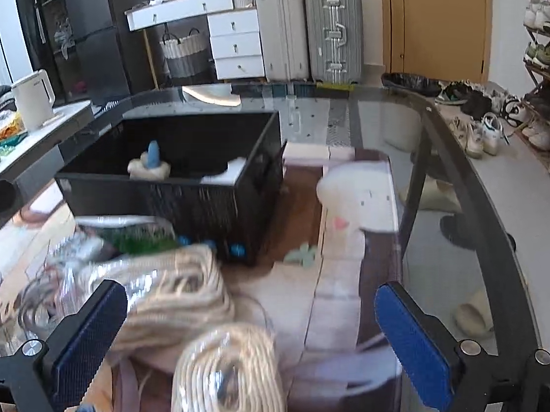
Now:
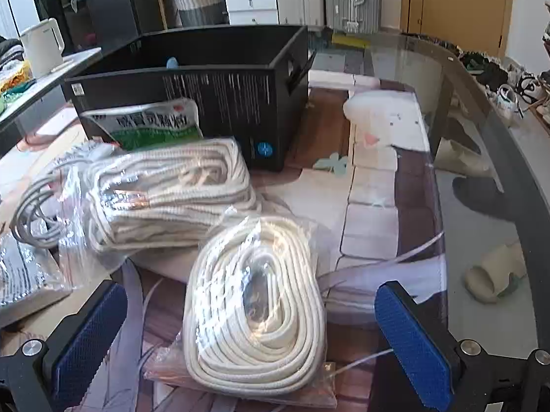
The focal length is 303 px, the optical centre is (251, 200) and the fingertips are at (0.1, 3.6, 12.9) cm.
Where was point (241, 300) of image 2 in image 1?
[216, 396]
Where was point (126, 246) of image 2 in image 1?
[120, 346]
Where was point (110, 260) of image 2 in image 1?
[108, 357]
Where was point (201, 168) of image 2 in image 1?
[179, 277]
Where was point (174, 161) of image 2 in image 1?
[156, 270]
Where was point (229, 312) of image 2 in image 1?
[206, 404]
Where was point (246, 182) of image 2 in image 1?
[220, 288]
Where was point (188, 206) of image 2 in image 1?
[171, 313]
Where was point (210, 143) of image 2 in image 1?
[187, 251]
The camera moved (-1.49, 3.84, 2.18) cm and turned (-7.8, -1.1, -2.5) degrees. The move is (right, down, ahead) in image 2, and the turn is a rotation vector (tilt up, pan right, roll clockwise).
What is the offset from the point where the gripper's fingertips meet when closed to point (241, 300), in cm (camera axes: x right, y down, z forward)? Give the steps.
In image 1: (216, 396)
Lens distortion: too large to triangulate
Depth ≈ 11.9 cm
Right of the camera ≈ -0.4 cm
Down from the camera ≈ 4.1 cm
From the fingertips = (right, down, depth) − fingertips = (-0.4, 4.1, 11.9) − (0.1, 3.6, 12.9) = (-0.5, 0.5, -1.0) cm
Would closing now pinch that exact spot? yes
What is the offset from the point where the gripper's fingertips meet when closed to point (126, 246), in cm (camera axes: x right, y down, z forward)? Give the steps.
In image 1: (120, 346)
Lens distortion: too large to triangulate
Depth ≈ 13.9 cm
Right of the camera ≈ -6.2 cm
Down from the camera ≈ 2.3 cm
From the fingertips = (right, down, depth) − fingertips = (-6.2, 2.3, 13.9) − (0.1, 3.6, 12.9) = (-6.3, -1.3, 1.0) cm
Would closing now pinch that exact spot? no
